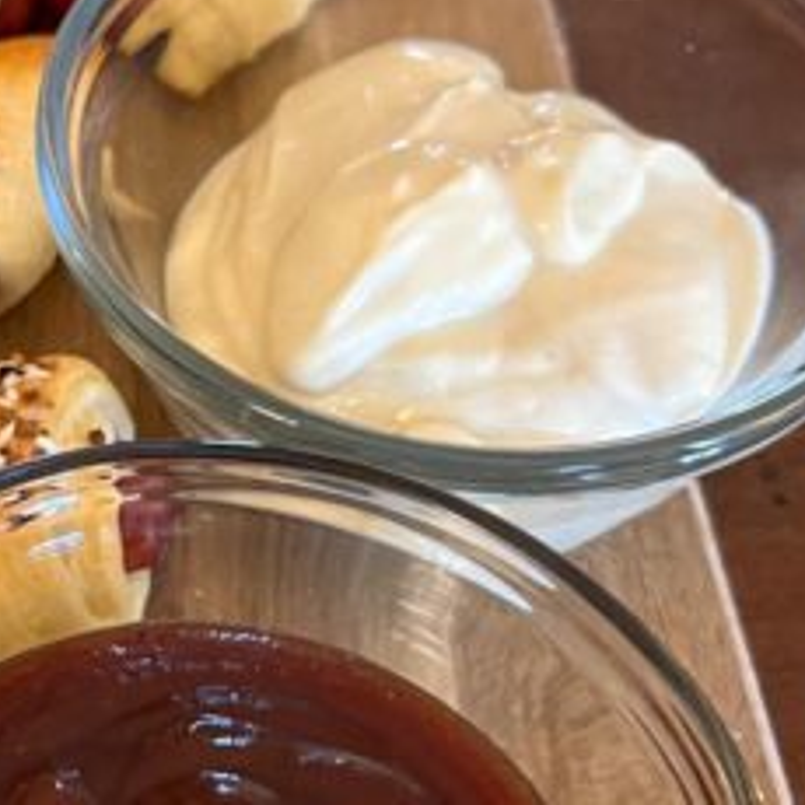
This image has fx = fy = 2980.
(1) What size is the white creamy dipping sauce seen at <467, 260> along its longest edge?
Solution: Around 71 mm.
